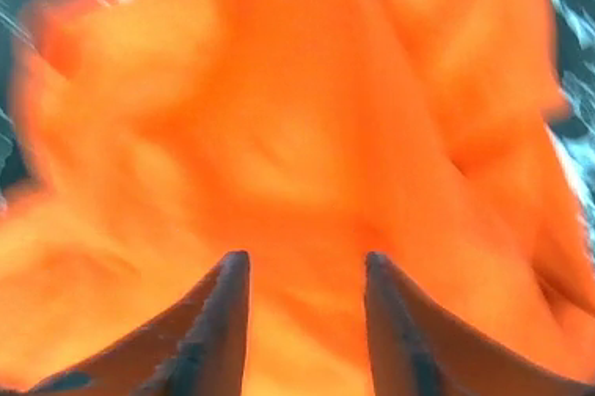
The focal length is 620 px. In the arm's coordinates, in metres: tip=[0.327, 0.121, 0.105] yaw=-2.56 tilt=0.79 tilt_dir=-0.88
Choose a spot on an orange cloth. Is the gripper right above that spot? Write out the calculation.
Orange cloth: at (281, 107)
Going straight down, the gripper lands at: (329, 225)
Error right in the picture ≈ -0.017 m
Error up in the picture ≈ 0.043 m
Picture right, in the arm's axes = (cos(yaw), sin(yaw)) = (cos(-2.56), sin(-2.56)) = (-0.836, -0.549)
Picture up, in the arm's axes = (-sin(yaw), cos(yaw)) = (0.549, -0.836)
Move = error right × picture right + error up × picture up = -0.017 × (-0.836, -0.549) + 0.043 × (0.549, -0.836) = (0.038, -0.027) m
New position = tip + move = (0.327, 0.121) + (0.038, -0.027) = (0.365, 0.094) m
Length of the move = √(0.038² + (-0.027)²) = 0.047 m
Lined up (within 0.02 m)? 0.047 ≥ 0.02, so no
